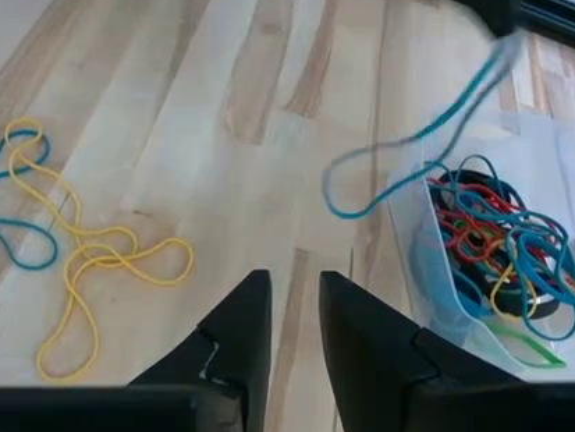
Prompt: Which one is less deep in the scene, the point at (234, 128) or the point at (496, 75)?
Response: The point at (234, 128)

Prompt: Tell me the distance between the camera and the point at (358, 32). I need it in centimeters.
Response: Approx. 49.3 cm

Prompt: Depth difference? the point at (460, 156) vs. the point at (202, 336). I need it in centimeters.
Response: Approx. 37.5 cm

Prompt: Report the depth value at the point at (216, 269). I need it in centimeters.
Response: Approx. 31.1 cm

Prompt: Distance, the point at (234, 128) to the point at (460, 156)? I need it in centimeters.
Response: Approx. 22.2 cm

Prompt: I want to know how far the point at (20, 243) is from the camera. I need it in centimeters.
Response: Approx. 27.8 cm

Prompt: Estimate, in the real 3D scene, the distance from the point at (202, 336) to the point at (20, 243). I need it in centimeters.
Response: Approx. 26.1 cm

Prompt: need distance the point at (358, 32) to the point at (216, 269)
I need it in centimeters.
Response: Approx. 32.2 cm

